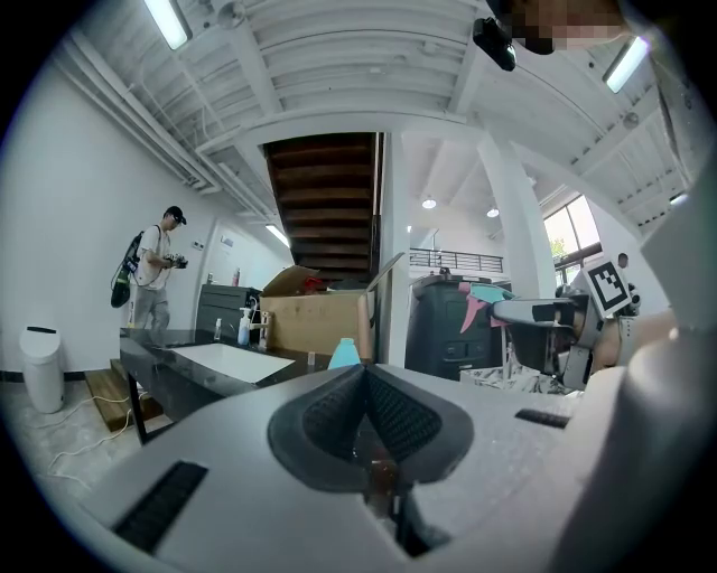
- Point to a bottle. (Use "not visible" if it's out of view.)
- (345, 355)
